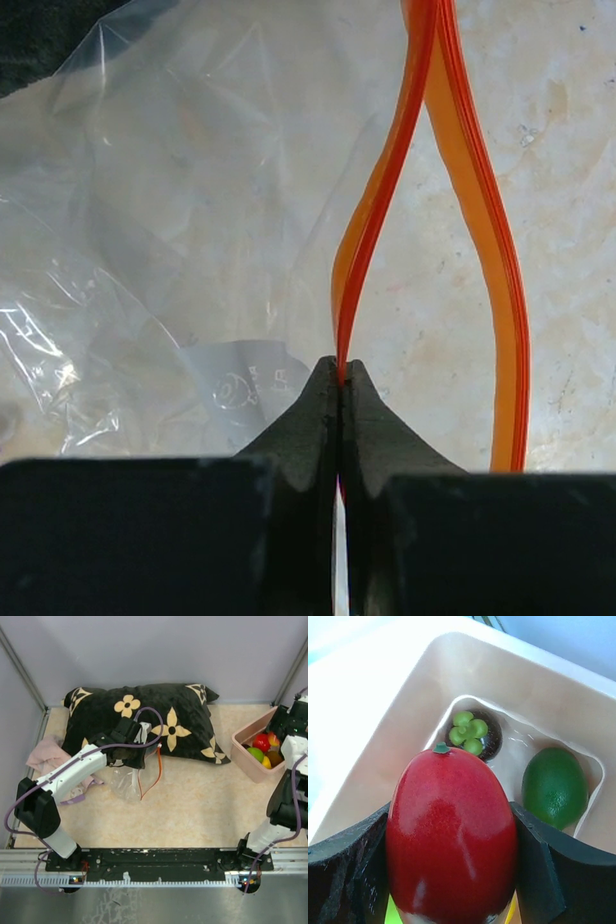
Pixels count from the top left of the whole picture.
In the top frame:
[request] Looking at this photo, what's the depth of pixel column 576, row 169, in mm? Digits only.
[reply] 283
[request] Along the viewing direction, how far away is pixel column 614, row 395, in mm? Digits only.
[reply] 338
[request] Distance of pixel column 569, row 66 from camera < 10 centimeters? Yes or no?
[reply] no
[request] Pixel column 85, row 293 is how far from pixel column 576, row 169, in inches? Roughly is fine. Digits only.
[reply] 11
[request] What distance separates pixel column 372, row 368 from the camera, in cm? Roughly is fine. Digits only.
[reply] 30
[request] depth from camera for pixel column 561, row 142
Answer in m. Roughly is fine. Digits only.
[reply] 0.28
